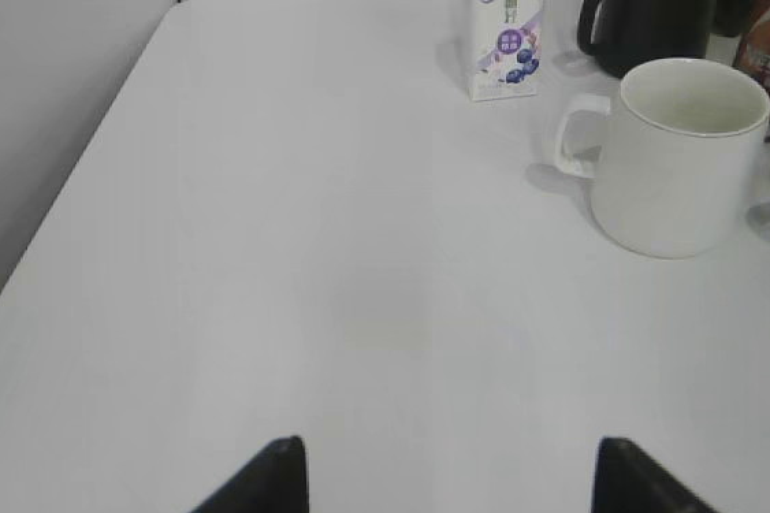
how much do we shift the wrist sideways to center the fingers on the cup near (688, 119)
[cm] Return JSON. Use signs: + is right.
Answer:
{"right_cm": 16}
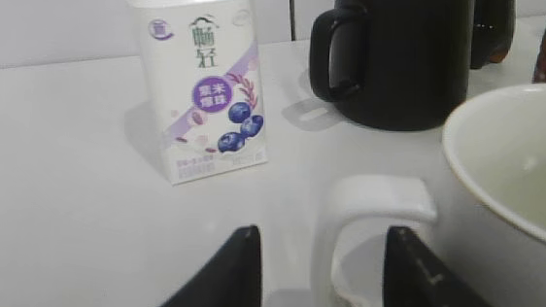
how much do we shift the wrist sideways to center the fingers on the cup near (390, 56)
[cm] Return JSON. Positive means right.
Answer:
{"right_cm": 4}
